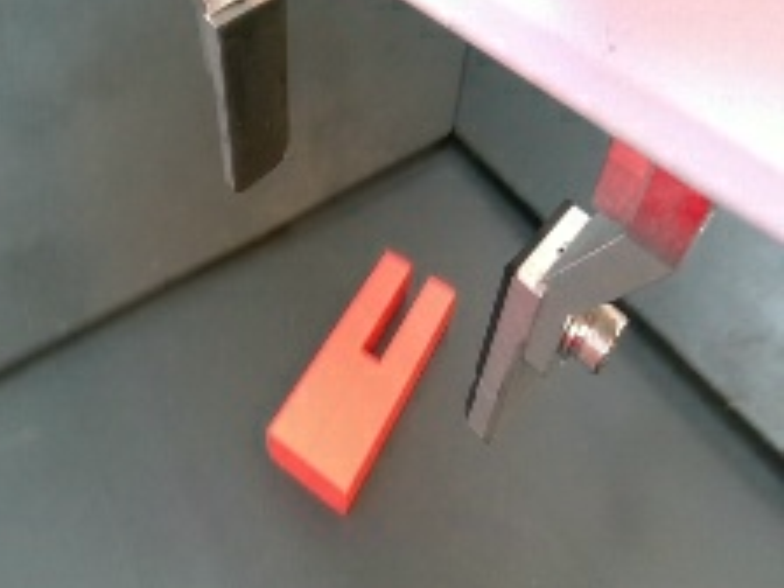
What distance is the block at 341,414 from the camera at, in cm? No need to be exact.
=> 23
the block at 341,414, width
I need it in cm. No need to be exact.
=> 4
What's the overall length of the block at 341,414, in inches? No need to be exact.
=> 4
